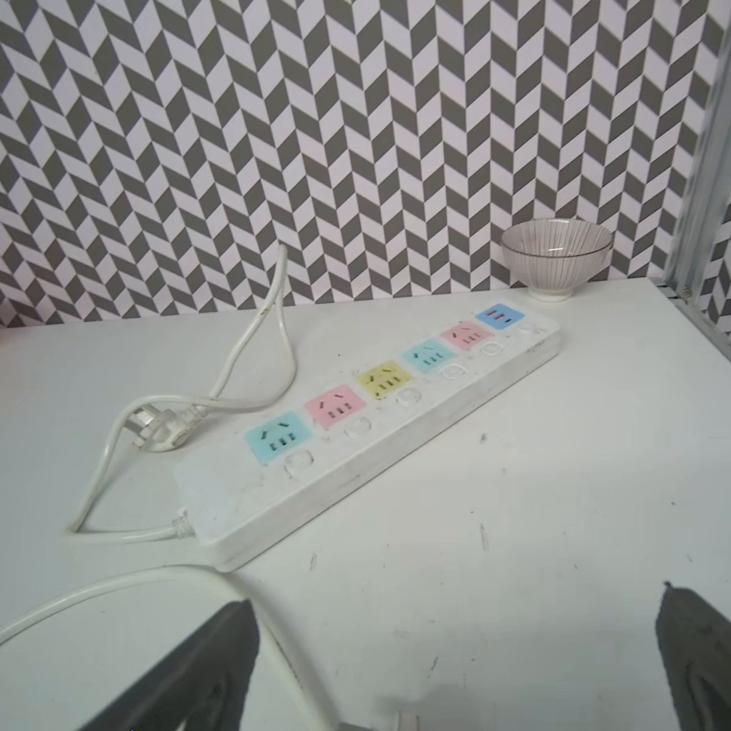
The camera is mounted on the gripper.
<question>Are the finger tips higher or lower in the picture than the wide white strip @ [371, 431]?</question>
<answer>lower</answer>
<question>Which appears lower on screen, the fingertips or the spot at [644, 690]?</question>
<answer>the spot at [644, 690]</answer>
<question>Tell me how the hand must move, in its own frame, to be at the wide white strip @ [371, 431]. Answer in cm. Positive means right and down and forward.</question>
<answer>[-3.6, 6.7, 17.1]</answer>
